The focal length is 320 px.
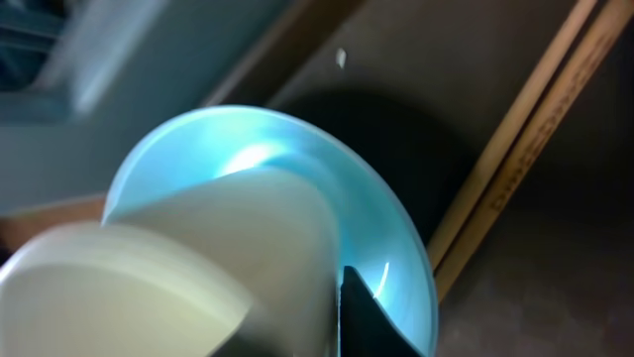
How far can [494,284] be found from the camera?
0.125 m

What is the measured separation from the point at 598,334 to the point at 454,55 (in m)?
0.115

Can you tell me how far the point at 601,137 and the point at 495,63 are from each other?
0.138 ft

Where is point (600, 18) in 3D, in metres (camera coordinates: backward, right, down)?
(-0.100, 0.089, -0.049)

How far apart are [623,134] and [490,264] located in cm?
6.1

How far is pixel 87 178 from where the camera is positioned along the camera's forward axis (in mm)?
131

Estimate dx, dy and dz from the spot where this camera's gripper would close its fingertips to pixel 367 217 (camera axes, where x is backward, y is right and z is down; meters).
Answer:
(-0.028, 0.020, -0.019)

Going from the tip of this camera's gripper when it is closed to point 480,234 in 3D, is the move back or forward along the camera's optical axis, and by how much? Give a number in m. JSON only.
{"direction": "forward", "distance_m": 0.026}

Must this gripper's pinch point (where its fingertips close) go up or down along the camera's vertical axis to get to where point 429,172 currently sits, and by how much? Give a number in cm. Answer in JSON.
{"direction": "up", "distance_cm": 3.7}

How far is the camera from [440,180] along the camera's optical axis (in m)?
0.124

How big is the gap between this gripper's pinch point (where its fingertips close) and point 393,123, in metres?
0.071

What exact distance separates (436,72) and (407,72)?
0.010 metres

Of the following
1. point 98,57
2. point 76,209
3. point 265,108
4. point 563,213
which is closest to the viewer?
point 98,57

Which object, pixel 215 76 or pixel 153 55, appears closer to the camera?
pixel 153 55

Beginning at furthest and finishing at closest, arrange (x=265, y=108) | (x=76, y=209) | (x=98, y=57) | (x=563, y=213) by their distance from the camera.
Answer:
(x=76, y=209), (x=265, y=108), (x=563, y=213), (x=98, y=57)

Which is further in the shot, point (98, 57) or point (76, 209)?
point (76, 209)

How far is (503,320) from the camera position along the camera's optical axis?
0.126 meters

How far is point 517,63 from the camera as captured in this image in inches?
4.32

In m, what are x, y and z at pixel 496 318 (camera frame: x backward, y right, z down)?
(-0.127, 0.073, 0.056)

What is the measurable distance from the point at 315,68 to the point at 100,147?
88 millimetres

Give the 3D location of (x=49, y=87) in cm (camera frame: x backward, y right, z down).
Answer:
(-9.4, -7.9, -2.6)

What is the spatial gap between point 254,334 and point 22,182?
4.13 inches

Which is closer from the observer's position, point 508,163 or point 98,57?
point 98,57

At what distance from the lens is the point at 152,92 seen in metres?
0.113

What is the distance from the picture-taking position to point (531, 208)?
4.57 inches

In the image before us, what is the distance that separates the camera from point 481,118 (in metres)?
0.116

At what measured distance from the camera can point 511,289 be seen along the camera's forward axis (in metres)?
0.123
